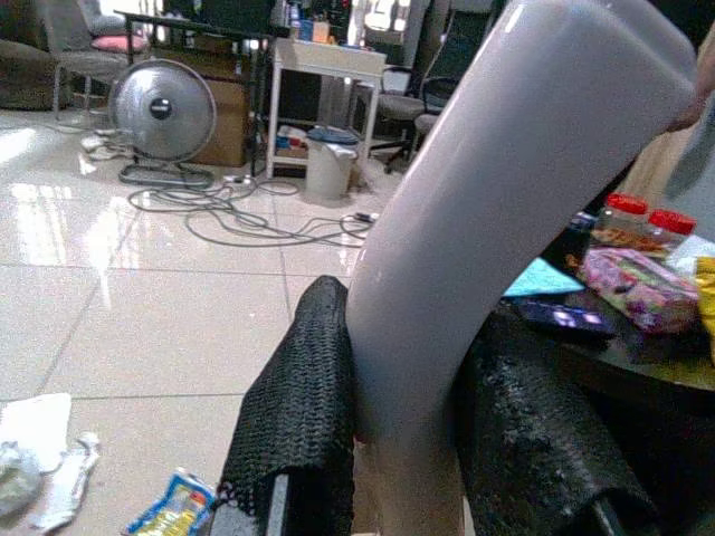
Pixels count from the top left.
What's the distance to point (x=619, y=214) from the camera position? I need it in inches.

40.6 inches

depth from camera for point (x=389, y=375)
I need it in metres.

0.071 metres

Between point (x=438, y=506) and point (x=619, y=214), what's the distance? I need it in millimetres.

1121 millimetres

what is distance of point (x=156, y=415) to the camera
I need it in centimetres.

92.9 centimetres

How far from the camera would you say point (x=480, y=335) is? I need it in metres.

0.072 metres

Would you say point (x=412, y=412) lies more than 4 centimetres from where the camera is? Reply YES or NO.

YES

